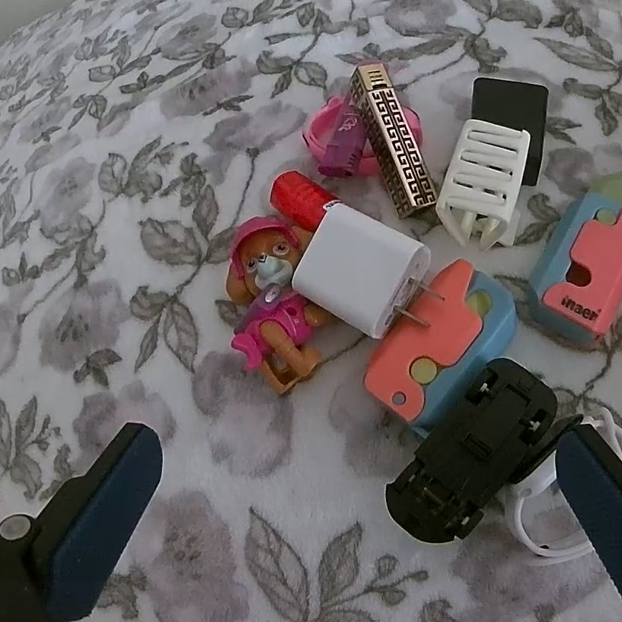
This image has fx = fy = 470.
Q: Which direction word would guide someone correctly about where the red cylinder at (296, 198) is relative to the gold patterned bar at (406, 177), right or left?
A: left
Q: If this photo were rotated a quarter turn counterclockwise, would the red cylinder at (296, 198) end up above or below the gold patterned bar at (406, 177)?
A: below
